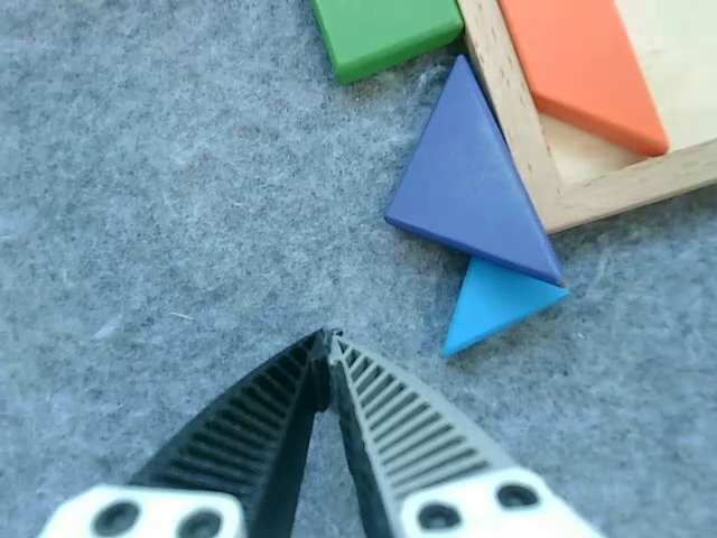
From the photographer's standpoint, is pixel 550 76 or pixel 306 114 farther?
pixel 306 114

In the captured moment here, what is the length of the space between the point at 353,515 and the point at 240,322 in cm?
5.9

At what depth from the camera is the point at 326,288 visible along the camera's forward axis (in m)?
0.139

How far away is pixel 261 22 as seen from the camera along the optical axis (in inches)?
5.87

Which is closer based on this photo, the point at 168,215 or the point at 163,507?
the point at 163,507

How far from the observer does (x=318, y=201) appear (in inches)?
5.56

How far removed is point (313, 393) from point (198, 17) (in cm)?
11.7

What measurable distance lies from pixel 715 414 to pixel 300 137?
127 mm

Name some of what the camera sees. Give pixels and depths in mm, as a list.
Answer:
- light blue triangle (494, 304): 122 mm

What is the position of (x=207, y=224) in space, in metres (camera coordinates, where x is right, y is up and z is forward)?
(-0.043, 0.013, 0.146)

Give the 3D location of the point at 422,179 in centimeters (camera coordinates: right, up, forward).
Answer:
(1.6, 2.2, 12.5)

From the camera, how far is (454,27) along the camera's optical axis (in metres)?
0.131

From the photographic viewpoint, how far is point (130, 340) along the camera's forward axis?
14.6 cm

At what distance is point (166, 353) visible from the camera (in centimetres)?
14.4

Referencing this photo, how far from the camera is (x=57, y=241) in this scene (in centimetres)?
15.2

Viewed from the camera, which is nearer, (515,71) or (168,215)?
(515,71)

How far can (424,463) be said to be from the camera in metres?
0.082

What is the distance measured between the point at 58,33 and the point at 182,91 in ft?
0.159
